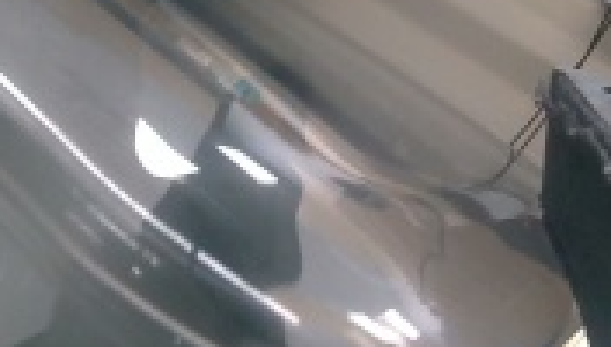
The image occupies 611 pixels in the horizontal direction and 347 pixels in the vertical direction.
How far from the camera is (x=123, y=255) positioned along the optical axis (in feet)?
0.243

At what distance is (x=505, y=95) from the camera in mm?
1426

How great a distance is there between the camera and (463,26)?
1440 mm

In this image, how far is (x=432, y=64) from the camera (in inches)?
59.30

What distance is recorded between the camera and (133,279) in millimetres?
72

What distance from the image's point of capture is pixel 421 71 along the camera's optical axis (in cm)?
152.6

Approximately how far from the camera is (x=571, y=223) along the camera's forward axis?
90mm

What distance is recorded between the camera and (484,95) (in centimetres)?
145.5

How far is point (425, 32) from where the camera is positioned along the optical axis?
1496 mm

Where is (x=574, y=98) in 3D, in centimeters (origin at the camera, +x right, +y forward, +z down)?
(3.3, 9.1, -0.9)
